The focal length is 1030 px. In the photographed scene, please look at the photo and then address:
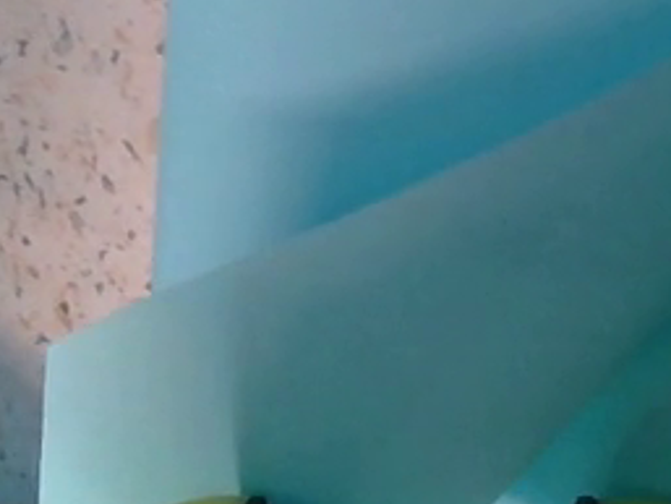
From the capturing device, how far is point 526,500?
9.8cm

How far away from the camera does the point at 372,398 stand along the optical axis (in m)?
0.096

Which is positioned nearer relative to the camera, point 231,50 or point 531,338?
point 531,338

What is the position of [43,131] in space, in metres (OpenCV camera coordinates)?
(-0.040, -0.017, 0.143)

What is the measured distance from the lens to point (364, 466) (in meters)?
0.099

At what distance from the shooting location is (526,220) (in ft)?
0.274

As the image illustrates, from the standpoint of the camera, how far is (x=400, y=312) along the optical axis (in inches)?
3.62

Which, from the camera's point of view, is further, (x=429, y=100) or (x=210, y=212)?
(x=210, y=212)

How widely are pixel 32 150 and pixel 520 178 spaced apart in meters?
0.085

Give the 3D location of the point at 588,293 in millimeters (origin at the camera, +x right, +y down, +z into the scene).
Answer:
(21, 3, 83)

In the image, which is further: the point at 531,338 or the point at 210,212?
the point at 210,212

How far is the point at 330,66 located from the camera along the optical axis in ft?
0.337

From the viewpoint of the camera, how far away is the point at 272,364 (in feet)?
0.330

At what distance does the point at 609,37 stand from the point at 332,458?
4.8 cm

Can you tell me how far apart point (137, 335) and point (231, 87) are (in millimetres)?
29

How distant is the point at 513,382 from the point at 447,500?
16 mm

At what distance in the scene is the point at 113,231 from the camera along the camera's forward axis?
137 millimetres

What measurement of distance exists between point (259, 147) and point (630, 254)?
47 mm

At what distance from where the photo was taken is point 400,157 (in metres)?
0.099

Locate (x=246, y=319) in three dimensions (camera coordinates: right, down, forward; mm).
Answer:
(-8, 6, 101)
